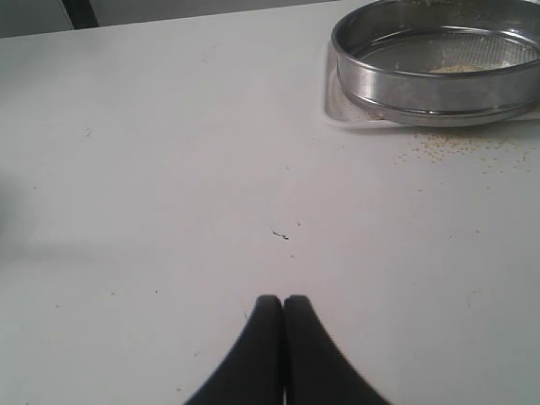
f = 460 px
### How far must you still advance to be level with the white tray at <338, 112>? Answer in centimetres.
33.7 centimetres

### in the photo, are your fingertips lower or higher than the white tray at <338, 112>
lower

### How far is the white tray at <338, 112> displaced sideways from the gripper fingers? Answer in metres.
0.057 metres to the right

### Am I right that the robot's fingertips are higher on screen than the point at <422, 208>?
no

